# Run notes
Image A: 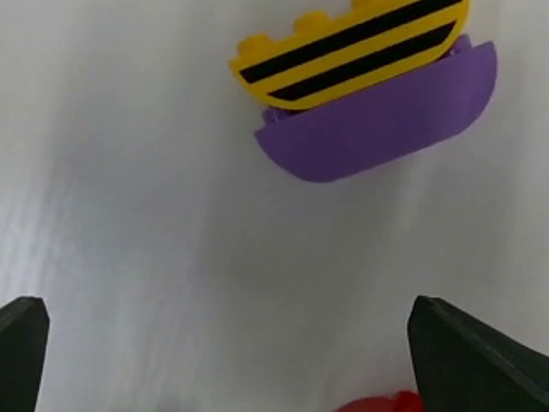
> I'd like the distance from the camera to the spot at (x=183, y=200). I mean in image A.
20.4 centimeters
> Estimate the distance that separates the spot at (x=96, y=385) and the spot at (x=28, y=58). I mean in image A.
10.4 centimeters
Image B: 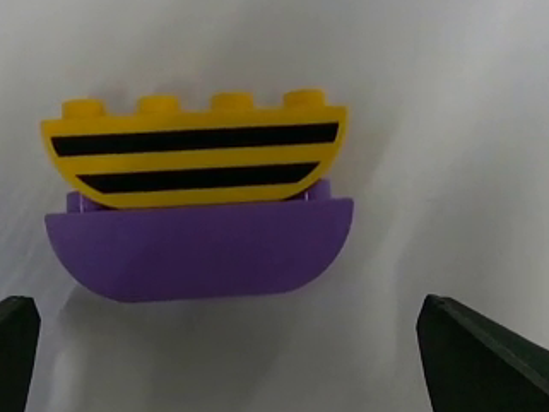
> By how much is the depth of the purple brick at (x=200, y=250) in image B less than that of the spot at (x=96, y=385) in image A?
7.0 centimeters
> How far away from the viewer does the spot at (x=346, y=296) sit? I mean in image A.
20.2 centimeters
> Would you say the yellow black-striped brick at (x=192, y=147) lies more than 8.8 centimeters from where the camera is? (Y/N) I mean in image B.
Y
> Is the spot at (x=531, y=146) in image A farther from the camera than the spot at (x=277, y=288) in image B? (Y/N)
Y
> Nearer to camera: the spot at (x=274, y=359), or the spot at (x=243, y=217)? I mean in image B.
the spot at (x=243, y=217)
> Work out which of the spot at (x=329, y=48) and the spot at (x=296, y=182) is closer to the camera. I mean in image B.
the spot at (x=296, y=182)
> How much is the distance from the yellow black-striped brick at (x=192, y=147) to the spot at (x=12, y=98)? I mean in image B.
5.6 centimeters
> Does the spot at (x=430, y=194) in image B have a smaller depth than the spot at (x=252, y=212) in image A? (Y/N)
Y
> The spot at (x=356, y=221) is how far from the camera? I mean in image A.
20.2 centimeters
